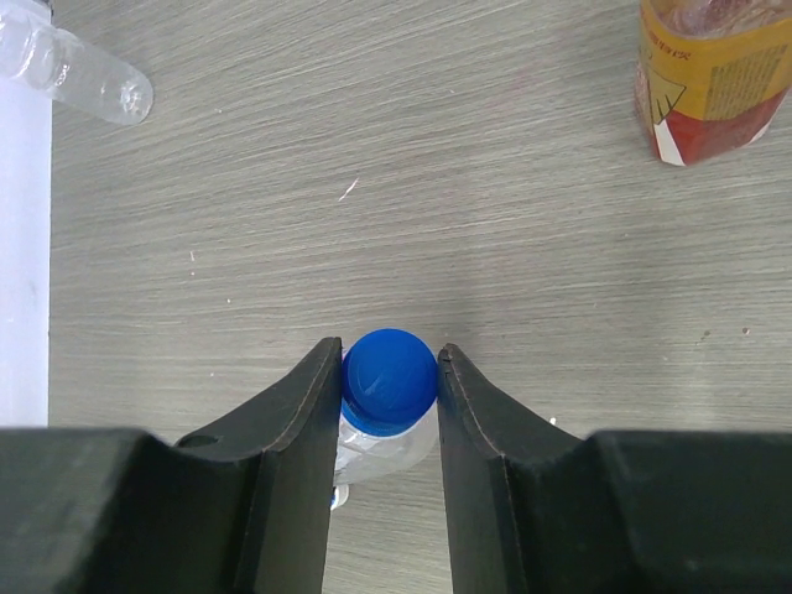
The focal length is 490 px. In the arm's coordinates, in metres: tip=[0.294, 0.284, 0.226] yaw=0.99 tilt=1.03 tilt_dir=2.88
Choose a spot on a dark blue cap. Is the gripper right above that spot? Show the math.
Dark blue cap: at (387, 381)
Where the gripper would land: (388, 355)
Error right in the image ≈ 0.006 m
Error up in the image ≈ -0.007 m
Image right, in the arm's axes = (cos(yaw), sin(yaw)) = (cos(0.99), sin(0.99)) = (0.549, 0.836)
Image up, in the arm's axes = (-sin(yaw), cos(yaw)) = (-0.836, 0.549)
Move = error right · image right + error up · image up = 0.006 · (0.549, 0.836) + (-0.007) · (-0.836, 0.549) = (0.009, 0.001) m
Target = tip + move = (0.294, 0.284) + (0.009, 0.001) = (0.303, 0.285) m
Length of the move = √(0.009² + 0.001²) = 0.009 m
Lined up (within 0.02 m)? 0.009 < 0.02, so yes
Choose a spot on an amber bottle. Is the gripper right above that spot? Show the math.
Amber bottle: at (712, 74)
Where the gripper would land: (388, 355)
Error right in the image ≈ 0.098 m
Error up in the image ≈ 0.113 m
Image right, in the arm's axes = (cos(yaw), sin(yaw)) = (cos(0.99), sin(0.99)) = (0.549, 0.836)
Image up, in the arm's axes = (-sin(yaw), cos(yaw)) = (-0.836, 0.549)
Move = error right · image right + error up · image up = 0.098 · (0.549, 0.836) + 0.113 · (-0.836, 0.549) = (-0.041, 0.144) m
Target = tip + move = (0.294, 0.284) + (-0.041, 0.144) = (0.253, 0.428) m
Length of the move = √((-0.041)² + 0.144²) = 0.150 m
Lined up (within 0.02 m)? 0.150 ≥ 0.02, so no
